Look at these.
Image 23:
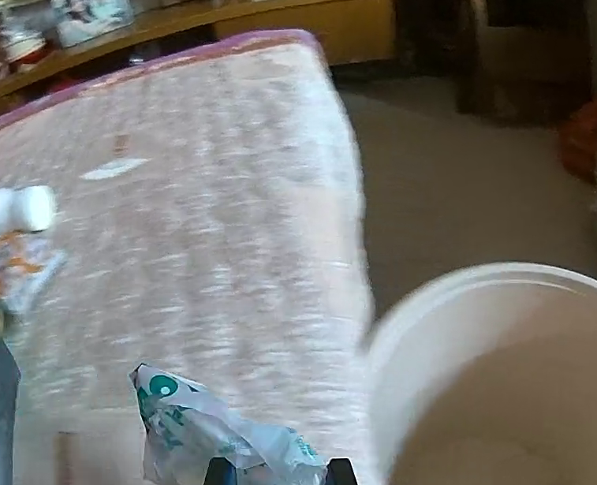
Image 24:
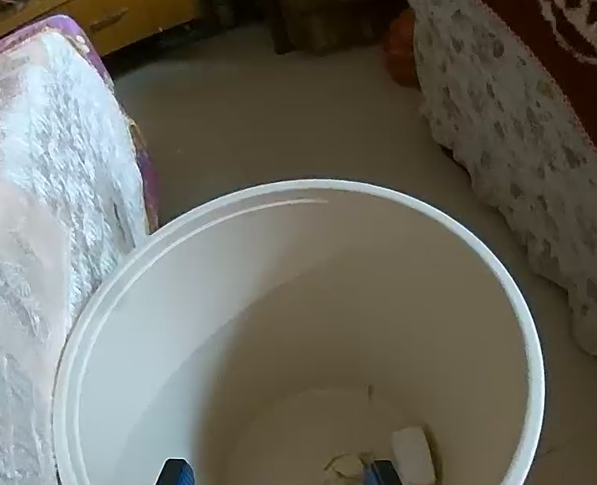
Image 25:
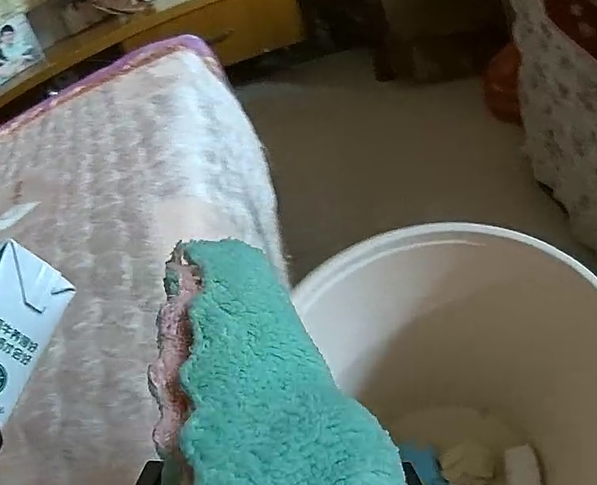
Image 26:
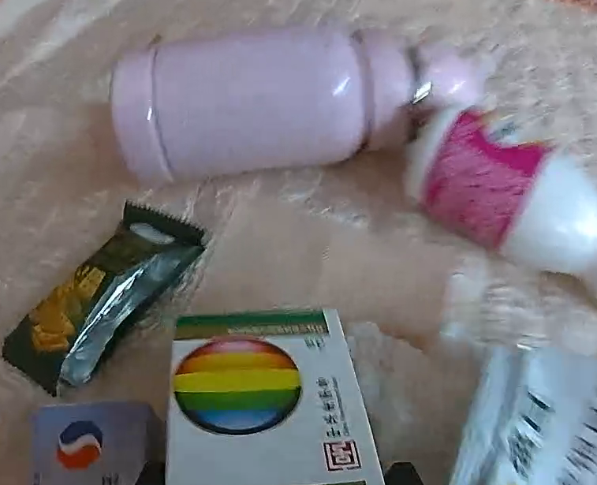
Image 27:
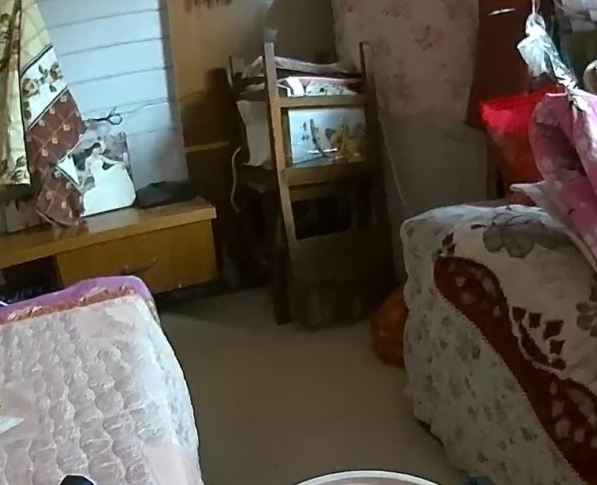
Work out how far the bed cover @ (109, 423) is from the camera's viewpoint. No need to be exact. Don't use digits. Seventeen inches
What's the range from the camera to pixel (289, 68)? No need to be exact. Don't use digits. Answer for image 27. Fifty-nine inches
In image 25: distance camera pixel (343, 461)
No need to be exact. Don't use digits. Three inches
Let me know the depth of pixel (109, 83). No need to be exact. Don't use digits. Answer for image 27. Sixty-six inches
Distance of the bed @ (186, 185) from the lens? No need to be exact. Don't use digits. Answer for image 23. Fifteen inches
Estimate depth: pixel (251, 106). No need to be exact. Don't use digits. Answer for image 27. Sixty-three inches
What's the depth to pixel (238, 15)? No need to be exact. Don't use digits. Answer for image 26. Fifteen inches
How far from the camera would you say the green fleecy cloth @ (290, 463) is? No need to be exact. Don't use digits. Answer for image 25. Three inches
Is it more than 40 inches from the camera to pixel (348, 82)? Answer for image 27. Yes
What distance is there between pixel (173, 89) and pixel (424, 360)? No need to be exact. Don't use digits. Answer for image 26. Six inches
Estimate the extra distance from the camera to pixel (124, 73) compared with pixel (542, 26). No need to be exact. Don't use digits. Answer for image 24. Forty-four inches
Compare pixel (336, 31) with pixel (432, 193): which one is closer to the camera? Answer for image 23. Pixel (432, 193)
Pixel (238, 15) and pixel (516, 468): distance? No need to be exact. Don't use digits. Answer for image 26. Fifteen inches
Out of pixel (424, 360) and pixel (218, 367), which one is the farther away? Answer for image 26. Pixel (424, 360)
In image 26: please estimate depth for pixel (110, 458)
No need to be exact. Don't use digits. Five inches
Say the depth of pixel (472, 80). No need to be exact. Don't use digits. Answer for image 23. Fifty-two inches
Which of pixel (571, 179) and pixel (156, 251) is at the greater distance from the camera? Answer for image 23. Pixel (571, 179)
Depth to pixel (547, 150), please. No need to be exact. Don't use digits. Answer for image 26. Seven inches
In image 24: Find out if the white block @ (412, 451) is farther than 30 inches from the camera No
